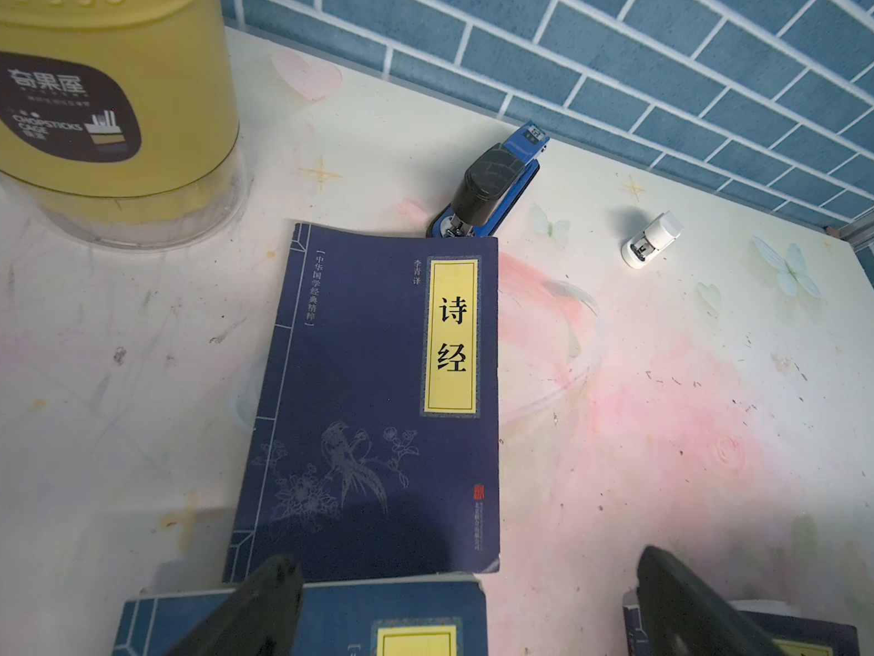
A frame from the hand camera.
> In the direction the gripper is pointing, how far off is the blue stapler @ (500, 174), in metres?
0.205 meters
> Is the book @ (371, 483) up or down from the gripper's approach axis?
Down
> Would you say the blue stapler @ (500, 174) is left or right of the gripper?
Right
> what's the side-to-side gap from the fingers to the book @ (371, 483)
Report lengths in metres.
0.051 meters to the left
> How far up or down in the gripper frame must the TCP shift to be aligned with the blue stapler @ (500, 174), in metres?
0.071 meters up
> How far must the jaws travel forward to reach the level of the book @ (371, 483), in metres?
0.080 meters
